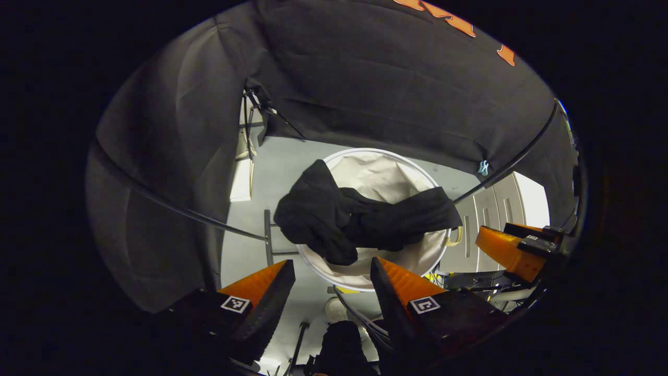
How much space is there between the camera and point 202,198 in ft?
2.077

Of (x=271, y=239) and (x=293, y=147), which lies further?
(x=293, y=147)

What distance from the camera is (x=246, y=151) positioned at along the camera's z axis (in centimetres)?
94.0

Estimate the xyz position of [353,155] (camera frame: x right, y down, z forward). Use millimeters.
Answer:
(56, -110, 447)

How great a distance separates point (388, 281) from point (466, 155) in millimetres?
1200

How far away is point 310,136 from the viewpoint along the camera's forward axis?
39.10 inches

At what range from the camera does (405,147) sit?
94.3 centimetres

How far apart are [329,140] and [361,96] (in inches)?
15.70

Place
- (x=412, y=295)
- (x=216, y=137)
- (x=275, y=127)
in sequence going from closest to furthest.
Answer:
(x=412, y=295) → (x=216, y=137) → (x=275, y=127)

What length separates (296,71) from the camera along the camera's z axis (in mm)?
563

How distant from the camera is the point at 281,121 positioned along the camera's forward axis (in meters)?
0.914

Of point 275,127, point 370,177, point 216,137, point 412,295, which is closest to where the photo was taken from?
point 412,295

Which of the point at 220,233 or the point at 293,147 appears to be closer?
the point at 220,233

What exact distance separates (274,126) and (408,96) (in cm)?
81.0

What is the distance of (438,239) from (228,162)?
40.17 inches

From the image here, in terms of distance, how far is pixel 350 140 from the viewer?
978 mm

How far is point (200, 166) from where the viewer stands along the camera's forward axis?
588 mm

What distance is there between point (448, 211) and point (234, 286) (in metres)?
0.449

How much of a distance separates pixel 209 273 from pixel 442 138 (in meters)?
1.525

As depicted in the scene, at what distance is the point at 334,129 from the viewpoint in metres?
0.929

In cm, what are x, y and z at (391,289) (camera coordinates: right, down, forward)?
(4.0, 7.8, 9.2)

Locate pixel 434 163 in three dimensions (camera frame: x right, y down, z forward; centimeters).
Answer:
(72.0, -21.5, 101.1)
